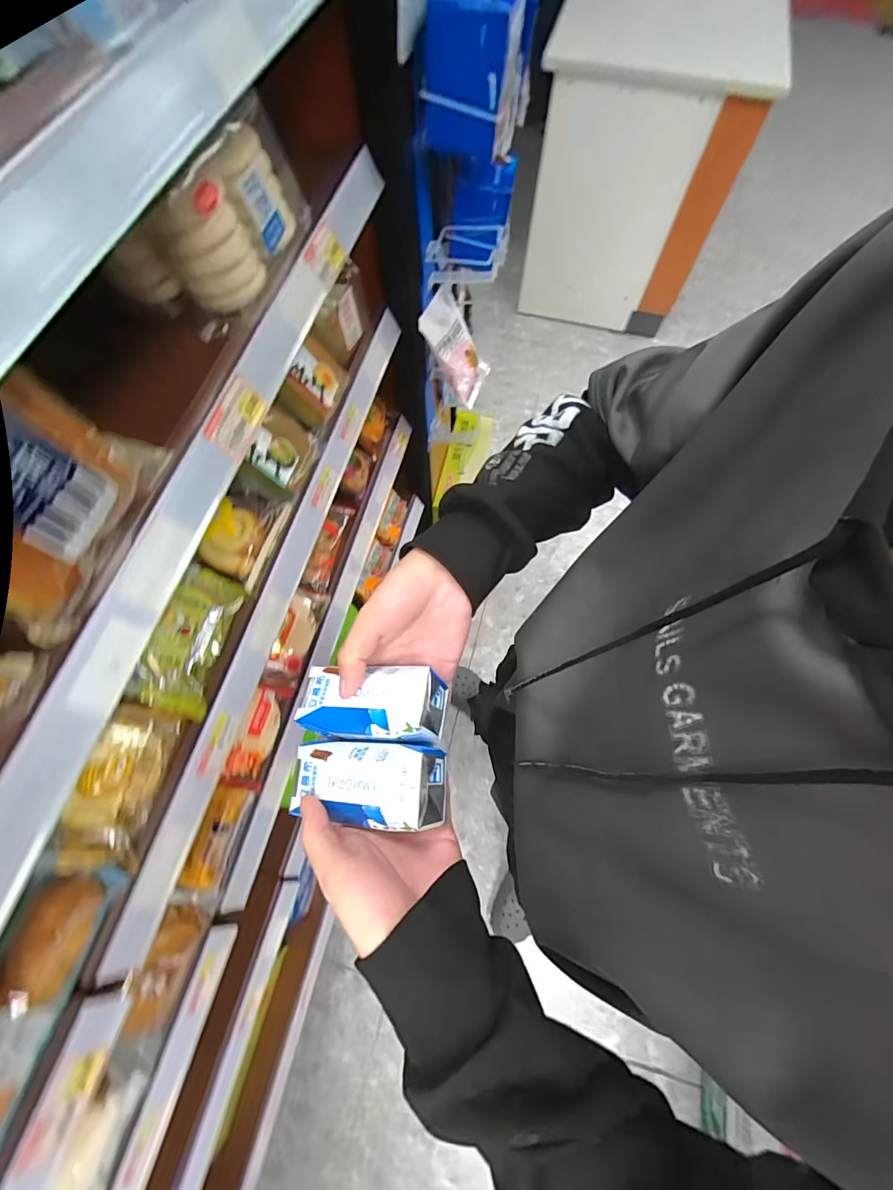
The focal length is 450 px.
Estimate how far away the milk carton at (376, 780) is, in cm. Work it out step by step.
Edge pixels: (295, 775), (446, 794)
True size ≈ 10.1 cm
Size in the image = √((446 - 295)² + (794 - 775)²) = 152 px
Depth = focal length · true size / size in the image = 450 · 10.1 / 152 = 29.9 cm
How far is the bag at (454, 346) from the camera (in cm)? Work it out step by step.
Edge pixels: (435, 293), (473, 407)
True size ≈ 21.3 cm
Size in the image = √((473 - 435)² + (407 - 293)²) = 120 px
Depth = focal length · true size / size in the image = 450 · 21.3 / 120 = 79.9 cm
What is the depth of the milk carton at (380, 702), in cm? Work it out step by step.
Edge pixels: (304, 695), (447, 707)
True size ≈ 10.3 cm
Size in the image = √((447 - 304)² + (707 - 695)²) = 144 px
Depth = focal length · true size / size in the image = 450 · 10.3 / 144 = 32.2 cm
